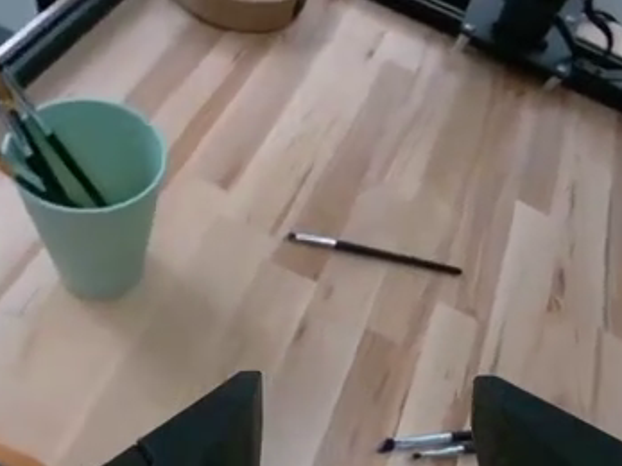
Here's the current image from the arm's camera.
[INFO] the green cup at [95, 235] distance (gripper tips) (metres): 0.249
